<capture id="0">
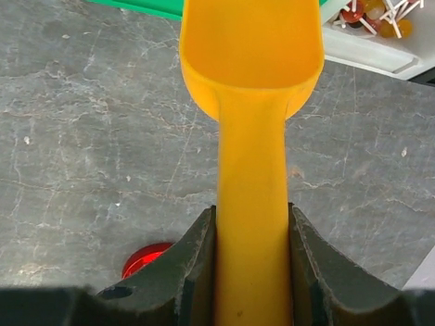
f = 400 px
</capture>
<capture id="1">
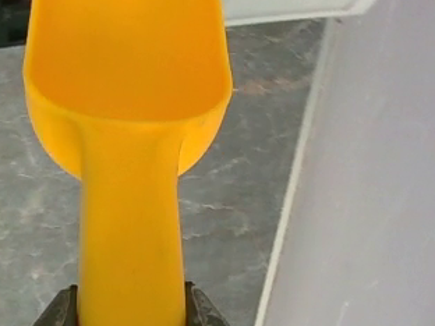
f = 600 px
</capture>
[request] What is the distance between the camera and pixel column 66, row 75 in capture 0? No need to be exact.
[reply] The camera is separated from pixel column 66, row 75 in capture 0 by 11 inches.
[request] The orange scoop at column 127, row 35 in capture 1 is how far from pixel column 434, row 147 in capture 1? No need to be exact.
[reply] Pixel column 434, row 147 in capture 1 and the orange scoop at column 127, row 35 in capture 1 are 11 inches apart.
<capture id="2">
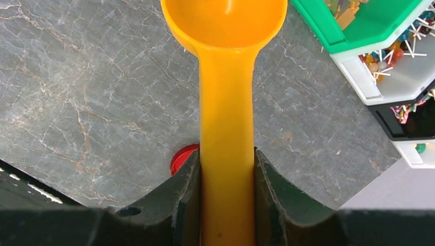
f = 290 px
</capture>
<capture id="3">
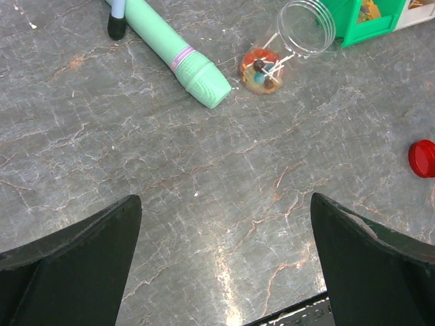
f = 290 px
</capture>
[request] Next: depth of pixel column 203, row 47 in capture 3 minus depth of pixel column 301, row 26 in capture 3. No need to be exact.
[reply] The range offset of pixel column 203, row 47 in capture 3 beyond pixel column 301, row 26 in capture 3 is 3 inches.
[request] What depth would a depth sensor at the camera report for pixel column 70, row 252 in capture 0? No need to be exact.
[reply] The estimated depth of pixel column 70, row 252 in capture 0 from the camera is 13 inches.
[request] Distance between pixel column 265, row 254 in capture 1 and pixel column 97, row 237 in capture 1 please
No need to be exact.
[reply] distance from pixel column 265, row 254 in capture 1 to pixel column 97, row 237 in capture 1 is roughly 13 inches
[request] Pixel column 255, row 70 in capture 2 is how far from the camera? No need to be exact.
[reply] Pixel column 255, row 70 in capture 2 appears at a camera distance of 14 inches.
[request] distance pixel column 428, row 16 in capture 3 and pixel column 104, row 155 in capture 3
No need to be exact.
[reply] Pixel column 104, row 155 in capture 3 lies at a distance from pixel column 428, row 16 in capture 3 of about 23 inches.
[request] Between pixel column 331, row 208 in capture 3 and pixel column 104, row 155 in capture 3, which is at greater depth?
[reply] Measured from the camera, the farther of pixel column 331, row 208 in capture 3 and pixel column 104, row 155 in capture 3 is pixel column 104, row 155 in capture 3.
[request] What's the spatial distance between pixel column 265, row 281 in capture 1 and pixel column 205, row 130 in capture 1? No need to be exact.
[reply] Taking depth into account, pixel column 265, row 281 in capture 1 and pixel column 205, row 130 in capture 1 are 13 inches apart.
